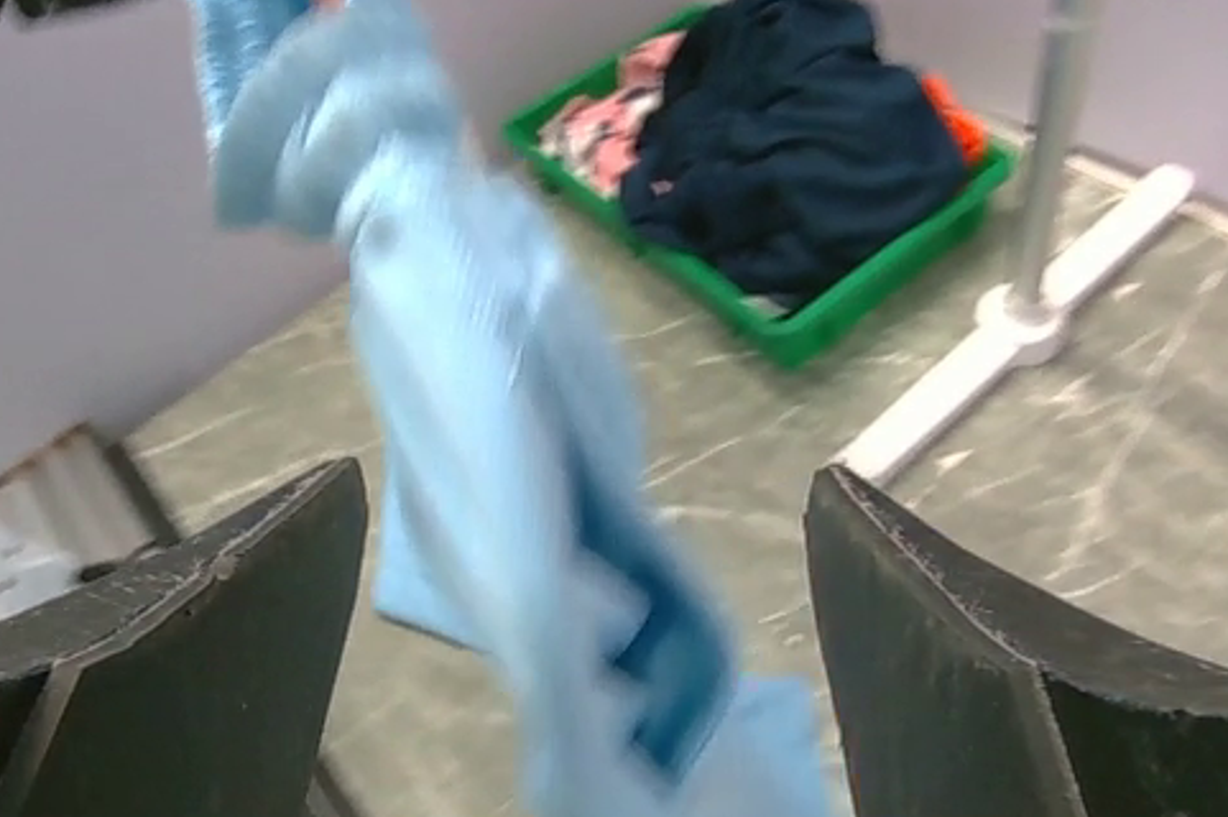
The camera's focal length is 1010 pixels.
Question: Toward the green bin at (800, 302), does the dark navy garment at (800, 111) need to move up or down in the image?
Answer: down

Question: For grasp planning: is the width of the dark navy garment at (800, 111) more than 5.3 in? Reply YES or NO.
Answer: YES

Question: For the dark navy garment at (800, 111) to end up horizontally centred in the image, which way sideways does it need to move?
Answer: left

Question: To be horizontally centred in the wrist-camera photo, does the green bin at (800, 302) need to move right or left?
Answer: left

